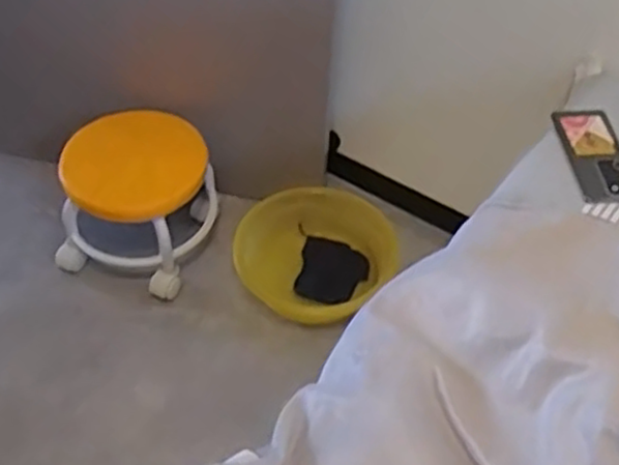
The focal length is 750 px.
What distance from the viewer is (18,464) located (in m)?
1.19

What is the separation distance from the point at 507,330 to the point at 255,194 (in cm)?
84.3

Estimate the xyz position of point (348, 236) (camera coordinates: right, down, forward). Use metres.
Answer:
(0.074, 0.008, 1.435)

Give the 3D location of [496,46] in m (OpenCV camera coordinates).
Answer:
(0.343, -0.343, 1.375)

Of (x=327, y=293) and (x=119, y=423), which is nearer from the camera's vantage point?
(x=119, y=423)

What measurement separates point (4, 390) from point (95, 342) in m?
0.17

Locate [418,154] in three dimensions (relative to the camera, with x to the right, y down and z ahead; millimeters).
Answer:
(217, -155, 1488)

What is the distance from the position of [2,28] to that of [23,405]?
0.84m

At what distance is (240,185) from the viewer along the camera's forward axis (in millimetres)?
1494

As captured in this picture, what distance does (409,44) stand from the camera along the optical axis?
1417mm

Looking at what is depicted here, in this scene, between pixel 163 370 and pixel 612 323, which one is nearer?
pixel 612 323

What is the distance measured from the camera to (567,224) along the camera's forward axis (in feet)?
2.78

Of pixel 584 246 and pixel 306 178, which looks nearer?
pixel 584 246

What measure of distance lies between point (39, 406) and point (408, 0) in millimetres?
971

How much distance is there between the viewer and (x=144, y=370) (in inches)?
50.64

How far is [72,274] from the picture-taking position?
4.530ft

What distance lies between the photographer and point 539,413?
2.165 ft

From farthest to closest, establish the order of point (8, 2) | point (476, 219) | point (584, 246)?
point (8, 2) → point (476, 219) → point (584, 246)

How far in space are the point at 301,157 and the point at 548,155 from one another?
0.56 meters

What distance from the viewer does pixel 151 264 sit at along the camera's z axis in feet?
4.38

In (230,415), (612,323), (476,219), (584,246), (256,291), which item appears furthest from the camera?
(256,291)

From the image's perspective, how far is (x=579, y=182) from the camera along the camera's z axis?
95.1 centimetres

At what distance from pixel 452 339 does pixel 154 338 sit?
2.353ft
